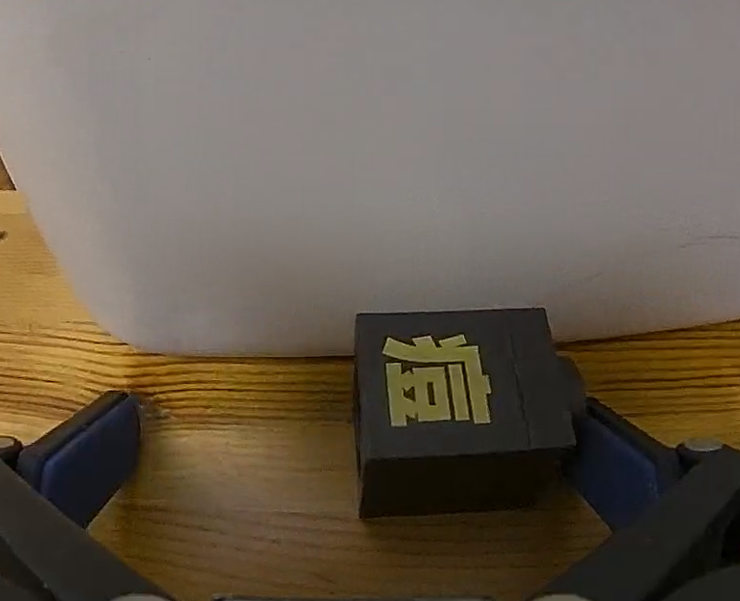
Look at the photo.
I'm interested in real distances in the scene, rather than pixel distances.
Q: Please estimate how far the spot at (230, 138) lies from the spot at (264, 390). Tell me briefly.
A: 7.9 cm
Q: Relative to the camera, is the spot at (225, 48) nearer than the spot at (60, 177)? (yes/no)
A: Yes.
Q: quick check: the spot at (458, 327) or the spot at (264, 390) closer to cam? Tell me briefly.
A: The spot at (458, 327).
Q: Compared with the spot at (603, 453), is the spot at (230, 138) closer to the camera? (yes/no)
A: Yes.
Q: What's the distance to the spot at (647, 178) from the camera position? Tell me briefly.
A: It's about 11.5 cm away.
